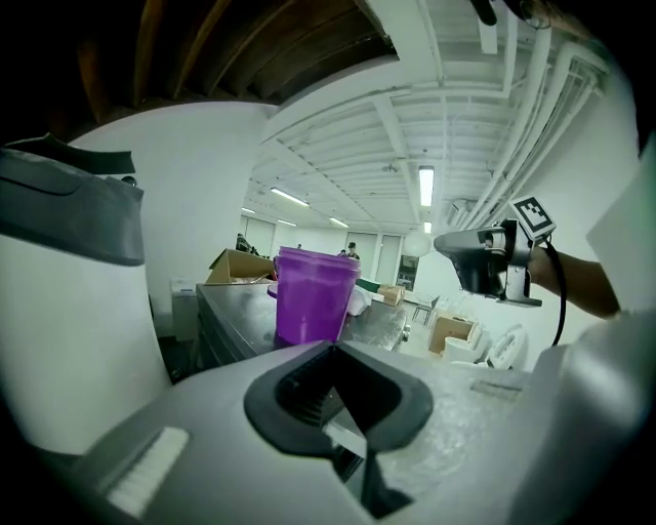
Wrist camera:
Operator: depth check: the spot at <407, 182> vs the tub located at <314, 298>, which is farther
Robot: the spot at <407, 182>
Operator: Depth to the spot at <438, 279>, please. (Unit: feet)
Robot: 12.7 feet
Operator: Give me the difference in range between the spot at <386, 275> and the spot at <440, 356>, the first being farther. (Unit: feet)
Robot: 9.4 feet
Operator: What is the true 3D distance from the spot at <440, 356> to the tub located at <314, 298> in feet?
Robot: 9.7 feet
Operator: How do the spot at <197, 192> and the spot at <366, 150> compare, which is closer to the camera?
Robot: the spot at <197, 192>
Operator: In this picture, how far from the camera is the spot at <276, 145> in feet?
Robot: 6.5 feet
